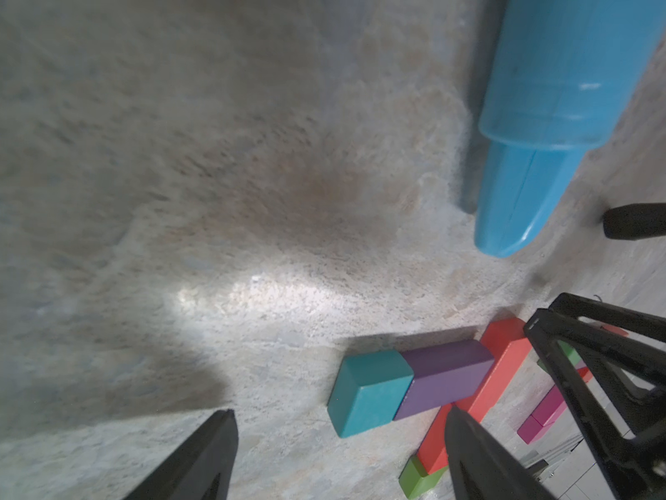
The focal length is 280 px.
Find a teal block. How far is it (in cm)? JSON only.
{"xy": [374, 377], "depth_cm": 11.0}
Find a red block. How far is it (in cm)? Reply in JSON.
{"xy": [504, 339], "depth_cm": 15.3}
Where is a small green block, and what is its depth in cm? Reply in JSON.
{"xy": [416, 480], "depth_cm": 20.4}
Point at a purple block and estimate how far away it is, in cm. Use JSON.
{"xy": [451, 367], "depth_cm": 13.3}
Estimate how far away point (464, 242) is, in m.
0.114
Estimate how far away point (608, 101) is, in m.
0.062
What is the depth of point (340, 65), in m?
0.064
